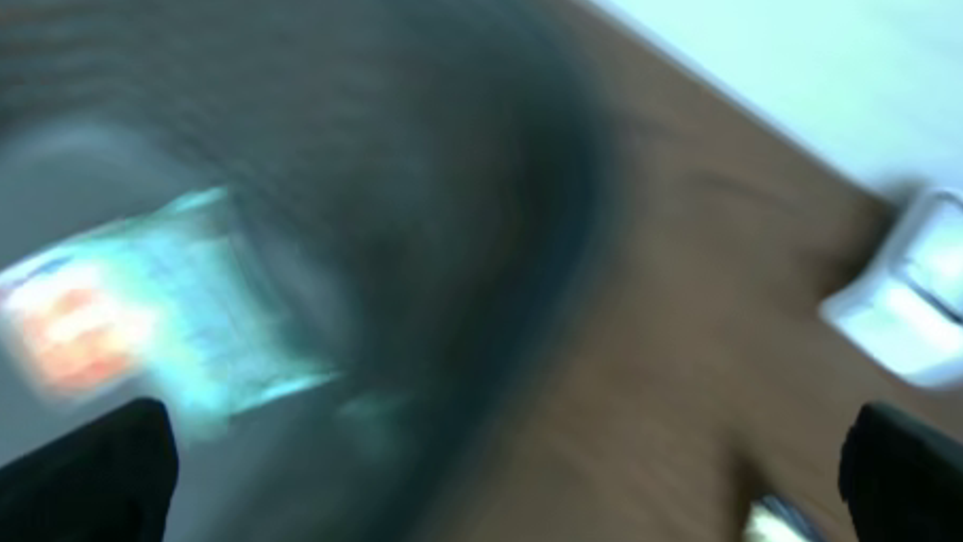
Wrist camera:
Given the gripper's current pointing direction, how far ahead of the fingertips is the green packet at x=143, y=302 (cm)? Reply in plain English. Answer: Around 23.9 cm to go.
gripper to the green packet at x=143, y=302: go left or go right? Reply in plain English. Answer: Confirmed: left.
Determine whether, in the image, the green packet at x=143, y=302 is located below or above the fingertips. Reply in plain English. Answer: In the image, the green packet at x=143, y=302 is above the fingertips.
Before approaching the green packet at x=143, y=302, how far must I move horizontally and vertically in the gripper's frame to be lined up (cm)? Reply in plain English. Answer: Move the gripper 19.7 cm left and 14.4 cm down.
